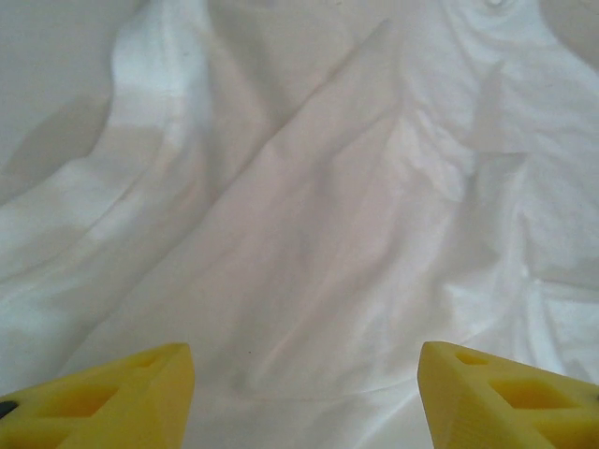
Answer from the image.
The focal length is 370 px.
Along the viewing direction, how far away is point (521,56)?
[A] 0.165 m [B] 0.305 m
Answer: B
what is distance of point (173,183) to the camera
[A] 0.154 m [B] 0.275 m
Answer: A
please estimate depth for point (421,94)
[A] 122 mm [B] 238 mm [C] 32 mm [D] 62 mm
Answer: B
